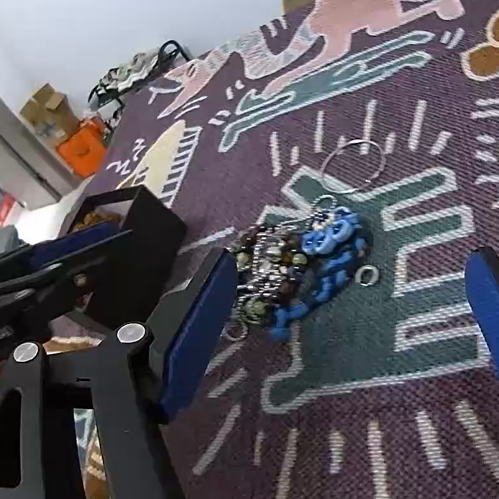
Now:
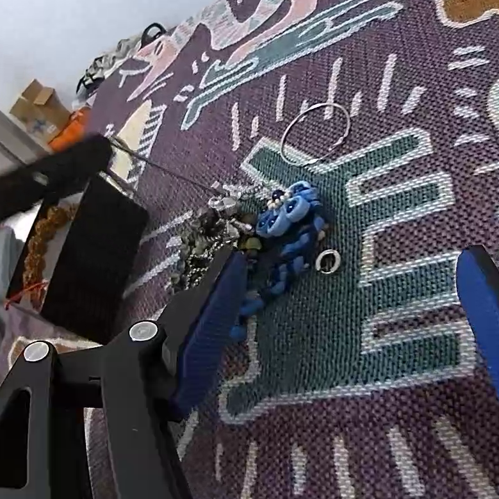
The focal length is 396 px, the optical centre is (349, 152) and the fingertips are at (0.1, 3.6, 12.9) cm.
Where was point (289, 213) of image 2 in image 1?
[335, 235]
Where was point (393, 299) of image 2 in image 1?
[422, 307]
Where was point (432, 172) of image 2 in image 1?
[456, 205]
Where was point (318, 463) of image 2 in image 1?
[354, 444]
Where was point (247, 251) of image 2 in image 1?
[292, 265]
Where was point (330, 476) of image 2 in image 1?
[364, 455]
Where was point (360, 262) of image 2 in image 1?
[394, 276]
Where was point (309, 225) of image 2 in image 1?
[350, 245]
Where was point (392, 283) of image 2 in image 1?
[422, 294]
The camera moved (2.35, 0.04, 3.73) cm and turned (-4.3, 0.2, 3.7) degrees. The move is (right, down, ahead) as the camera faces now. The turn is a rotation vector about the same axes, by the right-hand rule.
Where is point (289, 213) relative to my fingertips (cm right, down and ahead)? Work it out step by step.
Same point in image 1: (335, 235)
Lens distortion: small
With the camera's turn undone = (335, 235) rotated by (4.3, -0.2, -3.7) degrees = (338, 205)
Disparity in x = 338 - 289 = 49 px
Pixels from centre = 338 - 349 = -11 px
Depth = (focal length * move right - pixels from centre * move ahead) / disparity = (396 * 2.35 - (-11) * 3.73) / 49 = (930.6 - (-41.03)) / 49 = 971.63 / 49 = 19.8 cm
Right of the camera = (x - centre x) * depth / focal length = (289 - 349) * 19.8 / 396 = -3.0 cm
Down from the camera = (y - centre y) * depth / focal length = (213 - 152) * 19.8 / 396 = 3.0 cm
Offset = (right, down, depth) - fingertips = (-3.0, 3.0, 19.8) - (0.1, 3.6, 12.9) = (-3.1, -0.6, 6.9) cm
Would the fingertips close on that exact spot? no
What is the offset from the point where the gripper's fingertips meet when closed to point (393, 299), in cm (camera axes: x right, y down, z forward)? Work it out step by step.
Same point in image 1: (422, 307)
Lens distortion: too large to triangulate
Depth ~ 16.1 cm
Right of the camera ~ 1.9 cm
Down from the camera ~ 6.3 cm
Offset = (right, down, depth) - fingertips = (1.9, 6.3, 16.1) - (0.1, 3.6, 12.9) = (1.8, 2.7, 3.2) cm
Would the fingertips close on that exact spot? no
